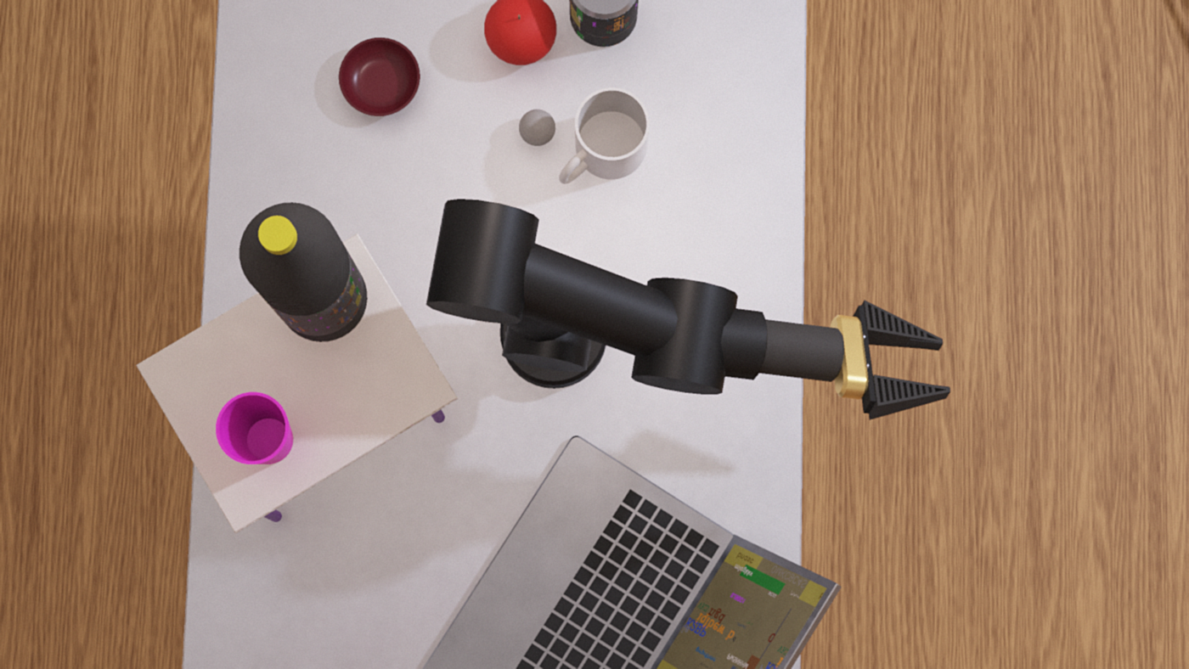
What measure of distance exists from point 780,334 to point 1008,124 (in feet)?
4.537

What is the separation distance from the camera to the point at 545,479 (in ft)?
7.283

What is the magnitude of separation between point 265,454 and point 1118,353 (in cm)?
159.7

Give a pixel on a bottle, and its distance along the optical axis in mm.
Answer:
(303, 271), 1805 mm

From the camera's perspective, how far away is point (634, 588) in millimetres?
2201

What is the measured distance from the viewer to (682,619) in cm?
219.6

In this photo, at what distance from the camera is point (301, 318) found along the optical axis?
1922 mm

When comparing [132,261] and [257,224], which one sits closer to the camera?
[257,224]

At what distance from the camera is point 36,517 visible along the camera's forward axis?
3143 millimetres

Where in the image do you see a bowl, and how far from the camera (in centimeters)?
(379,76), 229.4 centimeters

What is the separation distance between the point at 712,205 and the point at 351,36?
43.6 cm

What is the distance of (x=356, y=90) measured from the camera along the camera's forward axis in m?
2.290

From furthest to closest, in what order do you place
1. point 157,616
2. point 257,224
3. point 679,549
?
point 157,616
point 679,549
point 257,224

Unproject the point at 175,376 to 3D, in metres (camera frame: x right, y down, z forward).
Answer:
(-0.407, 0.041, 2.055)

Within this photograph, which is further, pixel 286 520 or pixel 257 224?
pixel 286 520

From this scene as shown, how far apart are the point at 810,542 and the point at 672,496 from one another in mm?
964

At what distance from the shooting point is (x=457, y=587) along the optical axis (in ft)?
7.262

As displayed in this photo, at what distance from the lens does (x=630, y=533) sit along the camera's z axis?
2.210 m

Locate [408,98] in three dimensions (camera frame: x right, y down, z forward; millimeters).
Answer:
(-201, -255, 2279)
